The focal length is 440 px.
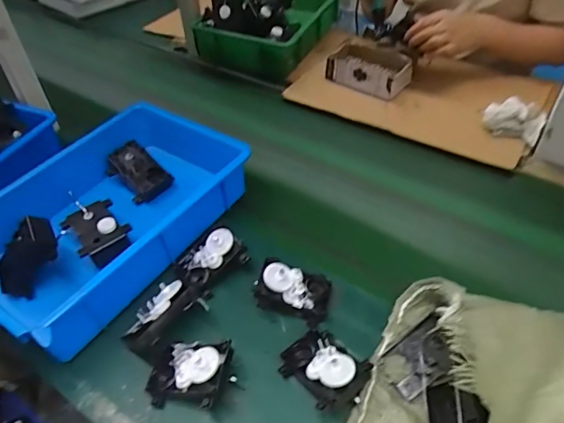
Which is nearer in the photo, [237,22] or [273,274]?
[273,274]

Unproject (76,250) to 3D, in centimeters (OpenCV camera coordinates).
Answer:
(-30.7, 5.9, 65.4)

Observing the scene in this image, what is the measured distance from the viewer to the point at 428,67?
3.308 ft

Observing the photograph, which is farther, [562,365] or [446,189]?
[446,189]

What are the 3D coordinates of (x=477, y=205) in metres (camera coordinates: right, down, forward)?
(0.344, -0.011, 0.770)

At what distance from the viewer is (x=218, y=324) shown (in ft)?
2.01

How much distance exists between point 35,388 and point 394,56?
120.6 centimetres

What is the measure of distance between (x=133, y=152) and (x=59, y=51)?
2.408 ft

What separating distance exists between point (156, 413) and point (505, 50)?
3.487ft

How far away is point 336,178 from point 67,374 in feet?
1.77

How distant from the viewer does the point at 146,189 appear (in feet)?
2.50

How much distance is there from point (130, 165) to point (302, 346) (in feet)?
1.40

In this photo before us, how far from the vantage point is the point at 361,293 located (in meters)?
0.65

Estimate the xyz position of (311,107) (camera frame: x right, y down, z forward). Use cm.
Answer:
(6.8, -23.9, 100.6)

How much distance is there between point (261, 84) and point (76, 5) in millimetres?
640

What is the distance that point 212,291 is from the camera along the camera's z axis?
63.5 centimetres

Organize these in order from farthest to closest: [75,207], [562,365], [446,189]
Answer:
1. [446,189]
2. [75,207]
3. [562,365]

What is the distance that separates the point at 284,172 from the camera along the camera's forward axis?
0.84m

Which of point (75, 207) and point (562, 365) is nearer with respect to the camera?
point (562, 365)

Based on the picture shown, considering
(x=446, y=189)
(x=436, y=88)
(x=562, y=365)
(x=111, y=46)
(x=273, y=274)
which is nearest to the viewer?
(x=562, y=365)

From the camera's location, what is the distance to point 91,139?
729 mm

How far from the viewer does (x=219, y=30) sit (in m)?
1.05

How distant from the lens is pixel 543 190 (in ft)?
2.49
